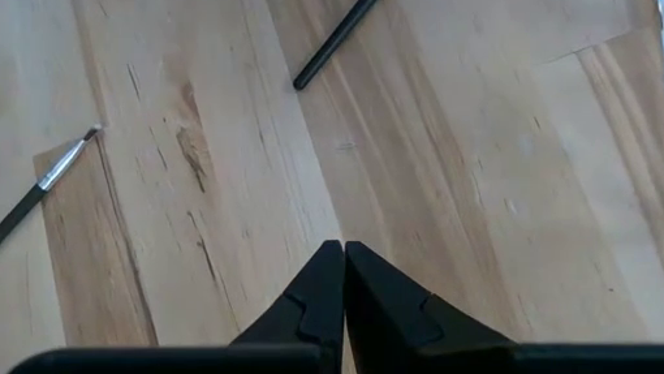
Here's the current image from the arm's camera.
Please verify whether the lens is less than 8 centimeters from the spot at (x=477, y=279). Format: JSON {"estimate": false}
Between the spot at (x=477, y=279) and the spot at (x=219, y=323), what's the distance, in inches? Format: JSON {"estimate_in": 4.0}
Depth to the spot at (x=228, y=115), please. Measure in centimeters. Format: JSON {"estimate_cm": 18.1}
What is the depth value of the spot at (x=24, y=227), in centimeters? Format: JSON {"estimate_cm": 18.9}
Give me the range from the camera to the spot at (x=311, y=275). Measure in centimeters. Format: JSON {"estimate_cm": 8.2}
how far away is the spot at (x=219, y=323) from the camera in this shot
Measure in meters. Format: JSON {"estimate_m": 0.168}
